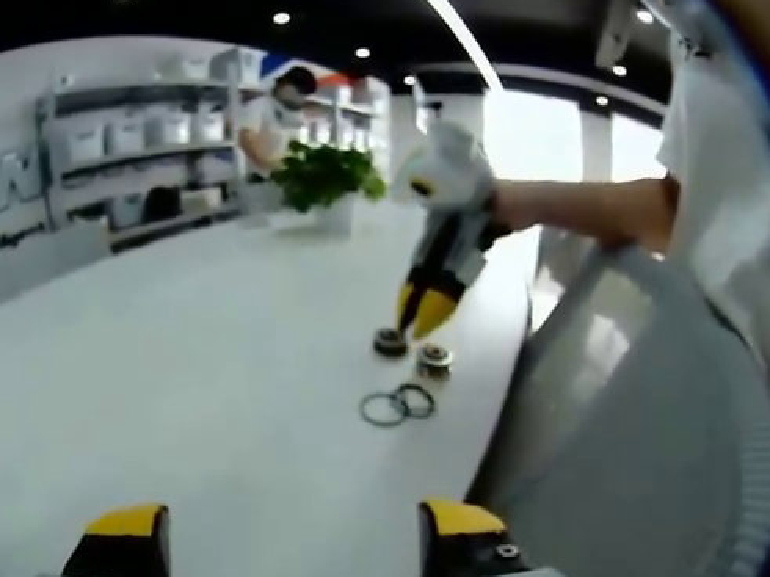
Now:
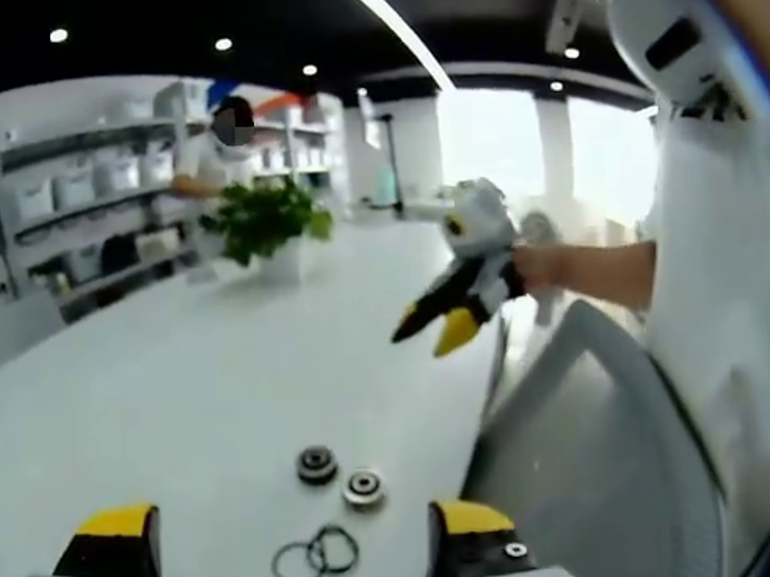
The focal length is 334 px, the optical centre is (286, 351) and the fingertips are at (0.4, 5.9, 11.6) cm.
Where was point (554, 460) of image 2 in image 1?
[590, 381]
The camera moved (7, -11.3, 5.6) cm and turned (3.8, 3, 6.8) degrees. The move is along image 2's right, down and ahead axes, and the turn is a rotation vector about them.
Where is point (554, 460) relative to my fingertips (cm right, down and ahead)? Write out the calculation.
In image 1: (590, 381)
Lens distortion: too large to triangulate
Depth: about 20.3 cm
Right of the camera: about 22.6 cm
Down from the camera: about 9.2 cm
From the fingertips = (right, down, depth) - fingertips = (22.6, 9.2, 20.3) - (0.4, 5.9, 11.6) = (22.2, 3.3, 8.7) cm
Between the fingers? no
